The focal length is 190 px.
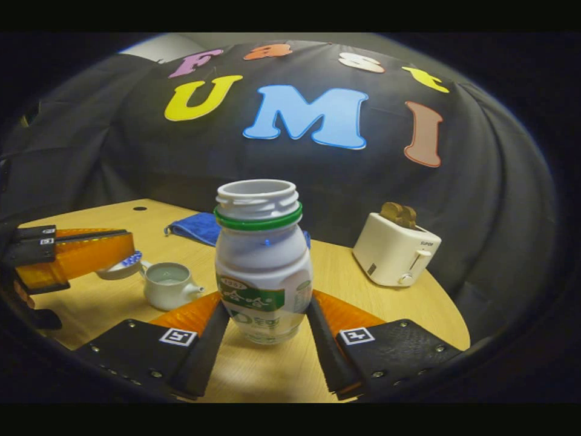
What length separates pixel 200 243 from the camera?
39.2 centimetres

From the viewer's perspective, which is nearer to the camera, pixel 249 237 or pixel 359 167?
pixel 249 237

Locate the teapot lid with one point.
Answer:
(121, 266)

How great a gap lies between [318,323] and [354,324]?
2.4cm

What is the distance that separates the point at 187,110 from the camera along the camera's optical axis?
1.439 ft

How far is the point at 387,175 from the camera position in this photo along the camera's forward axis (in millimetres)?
475

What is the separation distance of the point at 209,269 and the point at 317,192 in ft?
1.22

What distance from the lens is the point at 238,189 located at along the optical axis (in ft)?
0.34

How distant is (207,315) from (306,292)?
0.07 metres

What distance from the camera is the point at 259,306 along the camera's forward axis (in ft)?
0.31

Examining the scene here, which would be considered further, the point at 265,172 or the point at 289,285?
the point at 265,172

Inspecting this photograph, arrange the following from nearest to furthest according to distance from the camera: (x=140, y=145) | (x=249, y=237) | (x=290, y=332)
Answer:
(x=249, y=237), (x=290, y=332), (x=140, y=145)

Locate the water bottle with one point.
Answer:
(262, 266)

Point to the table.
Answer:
(394, 312)

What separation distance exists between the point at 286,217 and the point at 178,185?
0.64 metres

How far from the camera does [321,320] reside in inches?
3.70

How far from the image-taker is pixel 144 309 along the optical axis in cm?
15.0

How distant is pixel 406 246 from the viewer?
12.44 inches

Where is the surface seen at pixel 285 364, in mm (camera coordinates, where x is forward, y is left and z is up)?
(143, -7, -192)

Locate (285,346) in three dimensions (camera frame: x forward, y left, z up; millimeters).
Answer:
(172, -5, -179)
